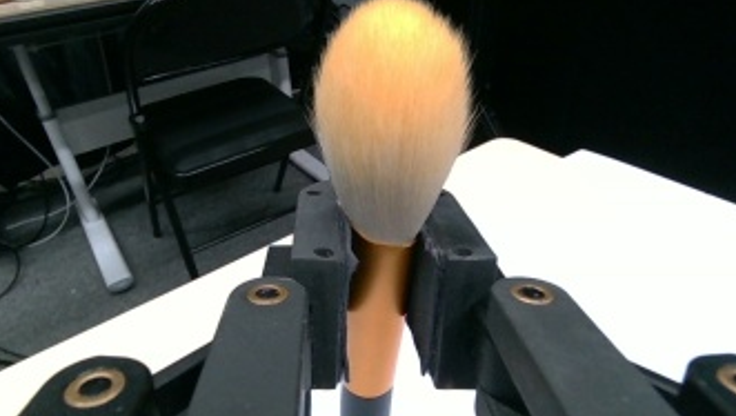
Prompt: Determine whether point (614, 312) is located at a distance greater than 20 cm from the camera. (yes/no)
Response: Yes.

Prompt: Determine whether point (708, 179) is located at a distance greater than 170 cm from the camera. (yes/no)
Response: No.

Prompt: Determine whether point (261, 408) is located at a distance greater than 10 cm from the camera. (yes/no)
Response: No.

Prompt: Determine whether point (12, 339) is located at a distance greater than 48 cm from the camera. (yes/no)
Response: Yes.

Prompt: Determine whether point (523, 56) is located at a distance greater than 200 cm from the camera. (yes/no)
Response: No.

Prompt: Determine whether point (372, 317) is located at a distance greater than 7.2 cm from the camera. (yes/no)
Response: Yes.

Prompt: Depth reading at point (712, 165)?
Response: Approximately 95.8 cm.

